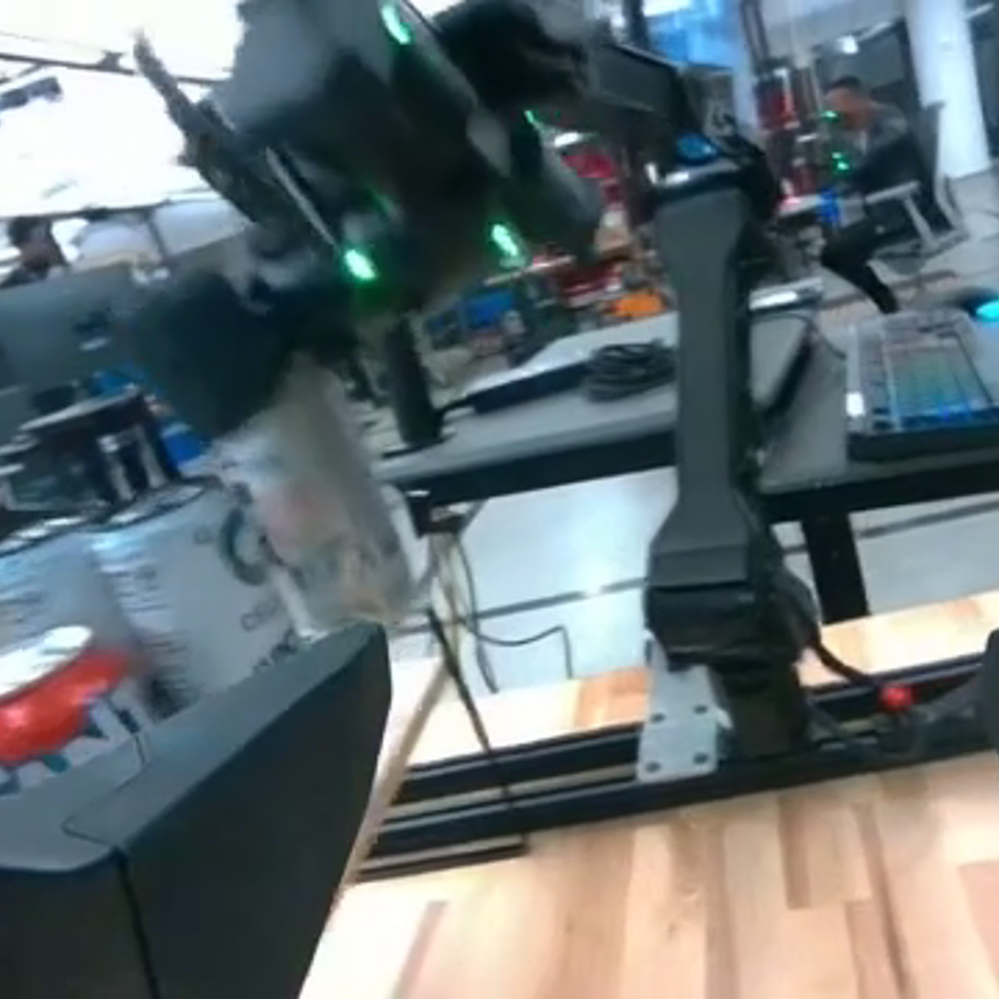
How far must the arm move sideways so the gripper is aligned with the silver can at (40,581), in cm?
About 23.3 cm to the left.
distance gripper fingertips→the pale canned beverage at (184,556), in cm?
Looks like 28.6 cm.
What's the distance from my viewpoint to the silver can at (40,581), in cm?
34.9 cm or so.
